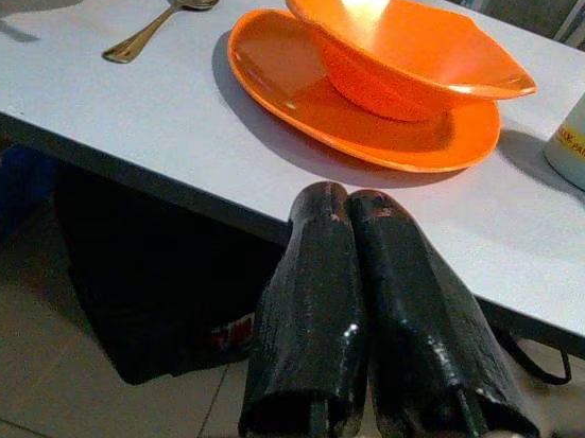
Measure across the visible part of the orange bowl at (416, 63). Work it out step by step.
True size ~ 13.7 cm
Edges: (309, 29), (517, 96)
Size in pixels = sqrt((517 - 309)**2 + (96 - 29)**2) = 219 px
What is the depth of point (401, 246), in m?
0.070
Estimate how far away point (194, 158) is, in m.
0.235
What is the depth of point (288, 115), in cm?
28.0
